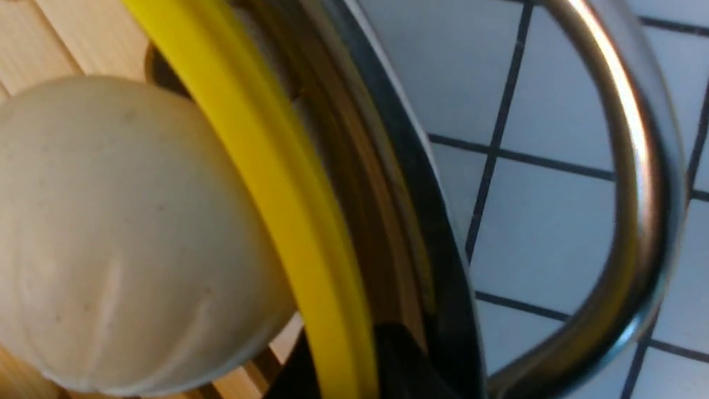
Can you tell how far the spot at pixel 702,126 is from the camera (centimeters)? 15.7 cm
What's the camera depth reading for the spot at pixel 661,18 (centimeters)? 15.6 cm
What's the distance to the spot at pixel 703,321 from the camera position (centimeters)? 16.1 cm
What is the distance between the camera and the spot at pixel 598,227 (centimeters)? 16.3 cm
